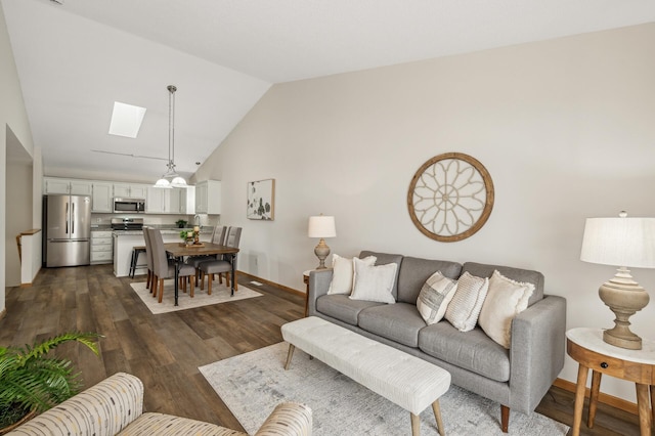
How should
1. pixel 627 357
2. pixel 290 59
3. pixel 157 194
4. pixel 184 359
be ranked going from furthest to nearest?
pixel 157 194, pixel 290 59, pixel 184 359, pixel 627 357

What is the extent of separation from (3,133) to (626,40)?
5.79 meters

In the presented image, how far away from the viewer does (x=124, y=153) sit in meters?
6.85

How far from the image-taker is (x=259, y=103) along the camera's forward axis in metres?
5.73

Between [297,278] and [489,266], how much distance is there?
9.48 feet

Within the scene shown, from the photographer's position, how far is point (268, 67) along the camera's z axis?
13.9ft

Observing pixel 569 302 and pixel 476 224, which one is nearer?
pixel 569 302

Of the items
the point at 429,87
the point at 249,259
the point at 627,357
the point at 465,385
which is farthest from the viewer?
the point at 249,259

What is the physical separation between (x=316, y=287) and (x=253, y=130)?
12.5 ft

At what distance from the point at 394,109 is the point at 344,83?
947 mm

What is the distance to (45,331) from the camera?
326 centimetres

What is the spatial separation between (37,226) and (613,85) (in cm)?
856

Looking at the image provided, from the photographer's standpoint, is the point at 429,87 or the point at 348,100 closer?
the point at 429,87

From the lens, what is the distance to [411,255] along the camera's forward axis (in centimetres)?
335

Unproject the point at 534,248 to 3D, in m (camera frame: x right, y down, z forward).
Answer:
(1.69, 0.25, 2.54)

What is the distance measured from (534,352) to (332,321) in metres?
1.66

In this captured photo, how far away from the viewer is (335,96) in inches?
167

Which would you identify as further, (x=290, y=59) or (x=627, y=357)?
(x=290, y=59)

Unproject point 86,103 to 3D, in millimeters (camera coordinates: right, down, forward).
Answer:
(-3916, -1854, 5055)

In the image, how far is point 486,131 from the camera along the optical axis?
281 cm

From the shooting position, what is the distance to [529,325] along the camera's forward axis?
1.84m

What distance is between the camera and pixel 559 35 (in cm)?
239

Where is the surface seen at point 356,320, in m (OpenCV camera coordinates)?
(0.26, 0.91, 2.77)
